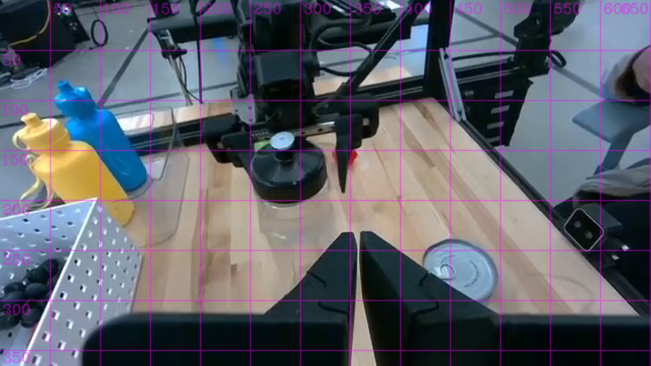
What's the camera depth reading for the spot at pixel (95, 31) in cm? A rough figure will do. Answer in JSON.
{"answer_cm": 431}
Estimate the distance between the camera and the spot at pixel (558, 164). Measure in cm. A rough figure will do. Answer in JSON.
{"answer_cm": 167}
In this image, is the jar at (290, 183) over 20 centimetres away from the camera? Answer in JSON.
{"answer": true}
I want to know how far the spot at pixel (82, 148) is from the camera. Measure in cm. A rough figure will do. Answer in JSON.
{"answer_cm": 45}
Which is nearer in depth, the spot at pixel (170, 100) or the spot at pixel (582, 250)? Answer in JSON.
{"answer": "spot at pixel (582, 250)"}
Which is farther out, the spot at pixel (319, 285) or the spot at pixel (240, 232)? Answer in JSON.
{"answer": "spot at pixel (240, 232)"}
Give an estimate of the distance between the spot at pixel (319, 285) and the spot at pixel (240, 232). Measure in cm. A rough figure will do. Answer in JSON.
{"answer_cm": 45}
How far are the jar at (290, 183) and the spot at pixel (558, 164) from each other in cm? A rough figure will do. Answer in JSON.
{"answer_cm": 183}
